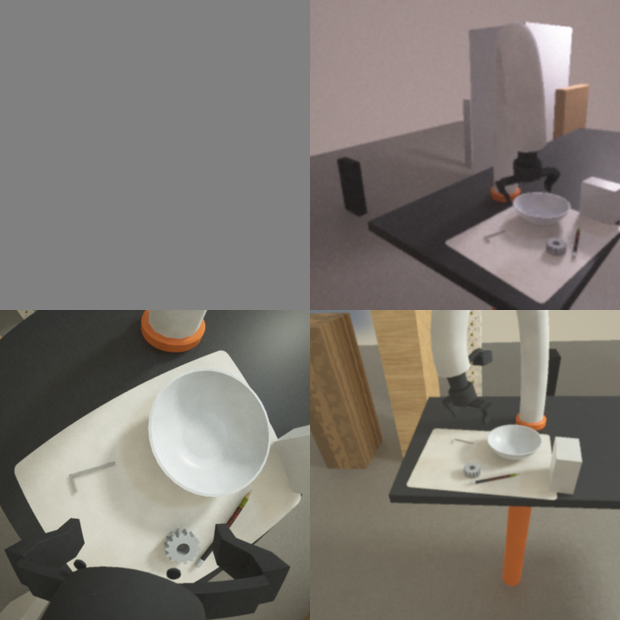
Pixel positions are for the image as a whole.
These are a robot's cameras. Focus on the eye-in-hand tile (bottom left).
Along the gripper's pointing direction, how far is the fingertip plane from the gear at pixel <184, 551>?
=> Around 9.0 cm
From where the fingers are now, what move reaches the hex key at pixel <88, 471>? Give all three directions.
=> 8.1 cm to the left; 1.2 cm up; 10.5 cm forward
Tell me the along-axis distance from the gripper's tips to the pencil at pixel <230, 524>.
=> Around 10.9 cm
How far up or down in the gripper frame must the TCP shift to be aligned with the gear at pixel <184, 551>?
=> 8.8 cm down
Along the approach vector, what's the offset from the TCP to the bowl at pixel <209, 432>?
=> Around 13.7 cm
